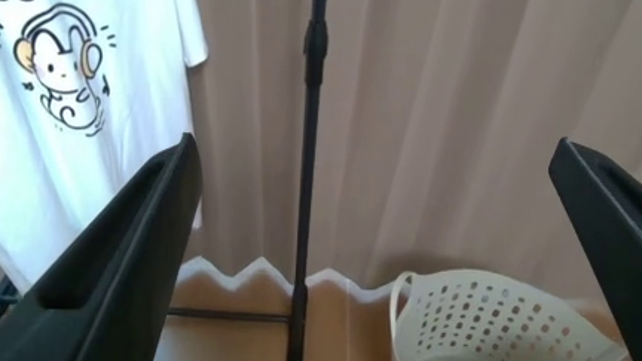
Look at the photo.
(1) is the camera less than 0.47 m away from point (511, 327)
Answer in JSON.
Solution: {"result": false}
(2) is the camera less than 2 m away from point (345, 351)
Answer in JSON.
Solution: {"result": true}
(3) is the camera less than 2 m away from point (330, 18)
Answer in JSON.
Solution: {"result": true}
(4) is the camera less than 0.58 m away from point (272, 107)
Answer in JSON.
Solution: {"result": false}
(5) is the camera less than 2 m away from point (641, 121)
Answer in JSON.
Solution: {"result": true}
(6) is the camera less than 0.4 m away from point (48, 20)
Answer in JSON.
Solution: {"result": false}
